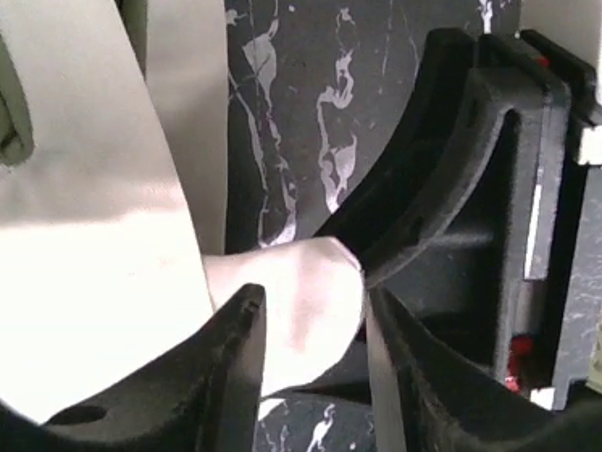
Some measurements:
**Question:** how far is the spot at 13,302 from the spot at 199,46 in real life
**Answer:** 3.7 in

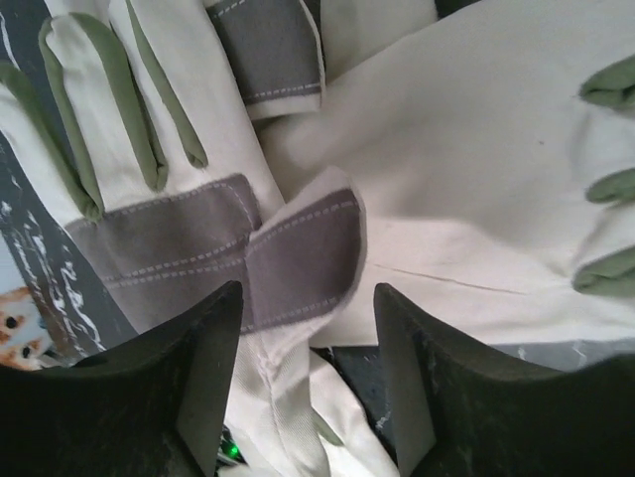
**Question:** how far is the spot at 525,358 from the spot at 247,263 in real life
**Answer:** 5.4 in

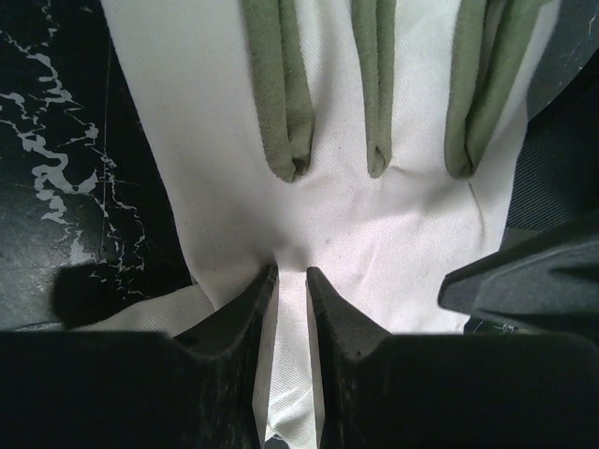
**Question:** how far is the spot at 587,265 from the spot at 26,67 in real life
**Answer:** 6.3 in

